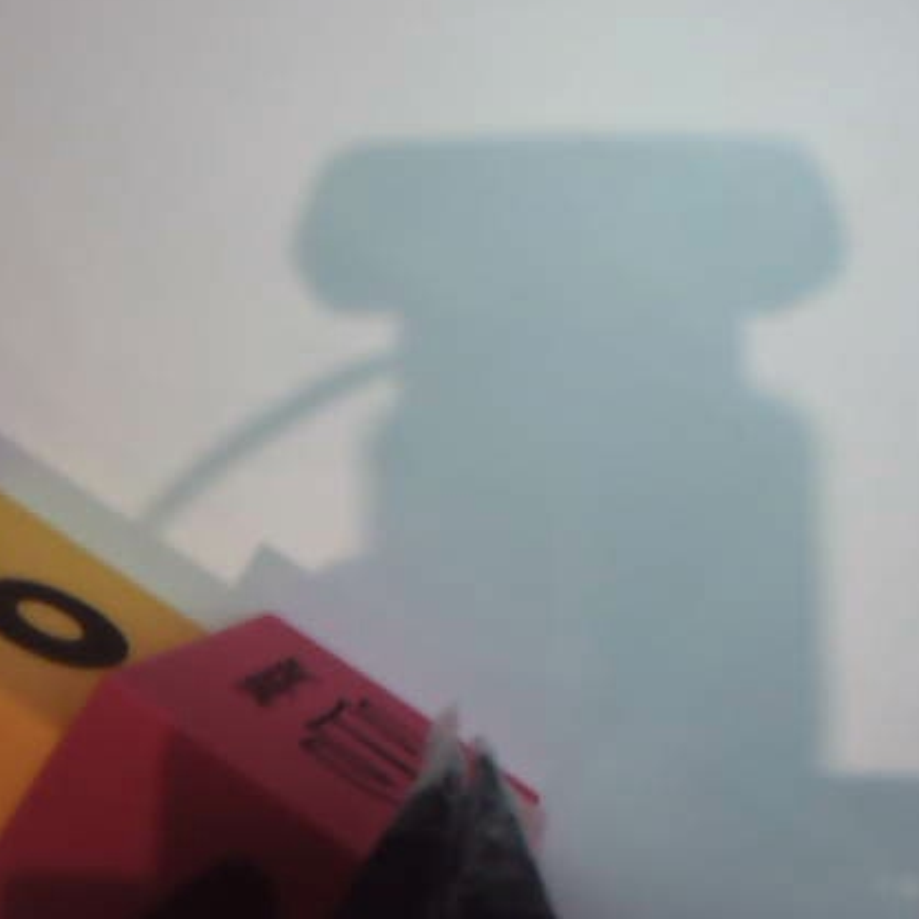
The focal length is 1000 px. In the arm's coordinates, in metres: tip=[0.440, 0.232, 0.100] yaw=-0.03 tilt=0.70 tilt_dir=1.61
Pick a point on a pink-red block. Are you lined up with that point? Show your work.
Pink-red block: at (259, 741)
Where the gripper would land, going straight down: (526, 684)
Offset right in the picture ≈ -0.025 m
Offset up in the picture ≈ 0.000 m
Picture right, in the arm's axes = (cos(yaw), sin(yaw)) = (cos(-0.03), sin(-0.03)) = (1.000, -0.030)
Picture up, in the arm's axes = (-sin(yaw), cos(yaw)) = (0.030, 1.000)
Move = offset right · picture right + offset up · picture up = -0.025 · (1.000, -0.030) + 0.000 · (0.030, 1.000) = (-0.025, 0.001) m
Goal = tip + move = (0.440, 0.232) + (-0.025, 0.001) = (0.415, 0.233) m
Distance to move = √((-0.025)² + 0.001²) = 0.025 m
Lined up (within 0.02 m)? 0.025 ≥ 0.02, so no
